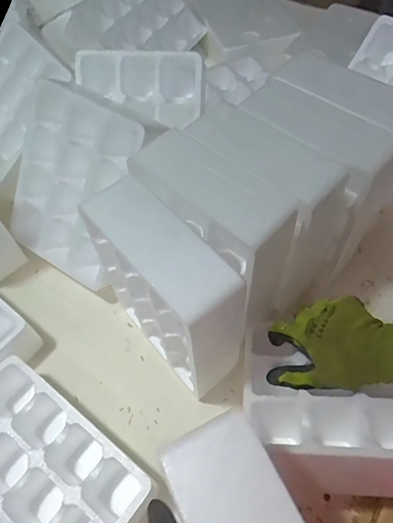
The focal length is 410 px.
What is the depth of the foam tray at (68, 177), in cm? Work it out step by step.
Edges: (93, 101), (50, 264)
Physical size: about 23.4 cm
Size in the image = sqrt((93 - 50)^2 + (264 - 101)^2) = 169 px
Distance = focal length * physical size / size in the image = 410 * 23.4 / 169 = 56.8 cm
